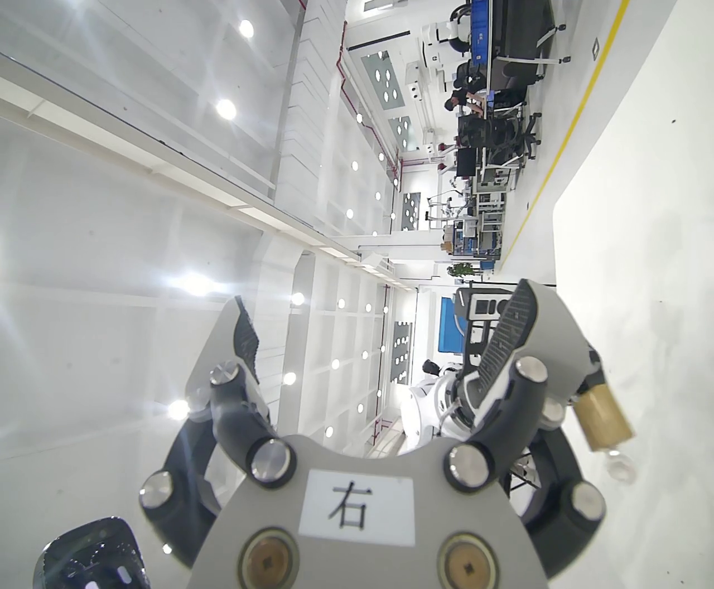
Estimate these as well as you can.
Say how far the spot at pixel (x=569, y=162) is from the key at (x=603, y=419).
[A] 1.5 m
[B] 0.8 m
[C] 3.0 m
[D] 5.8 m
C

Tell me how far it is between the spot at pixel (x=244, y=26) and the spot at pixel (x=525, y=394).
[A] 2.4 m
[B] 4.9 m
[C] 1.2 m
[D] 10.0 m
B

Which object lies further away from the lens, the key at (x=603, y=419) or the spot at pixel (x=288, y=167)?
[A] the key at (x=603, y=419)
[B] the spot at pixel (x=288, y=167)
B

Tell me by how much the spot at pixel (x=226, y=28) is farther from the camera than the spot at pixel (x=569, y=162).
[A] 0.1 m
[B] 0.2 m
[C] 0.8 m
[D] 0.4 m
C

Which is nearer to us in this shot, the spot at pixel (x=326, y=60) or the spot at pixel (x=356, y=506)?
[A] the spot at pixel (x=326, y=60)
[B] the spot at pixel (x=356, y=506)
B

